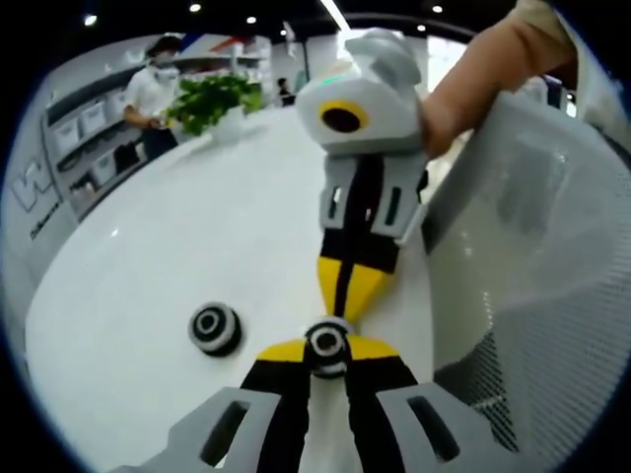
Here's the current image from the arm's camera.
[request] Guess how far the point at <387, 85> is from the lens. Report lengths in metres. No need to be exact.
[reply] 0.09 metres
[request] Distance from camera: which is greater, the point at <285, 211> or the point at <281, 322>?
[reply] the point at <285, 211>
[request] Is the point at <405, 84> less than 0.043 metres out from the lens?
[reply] no
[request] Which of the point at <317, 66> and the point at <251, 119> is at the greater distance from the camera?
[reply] the point at <317, 66>
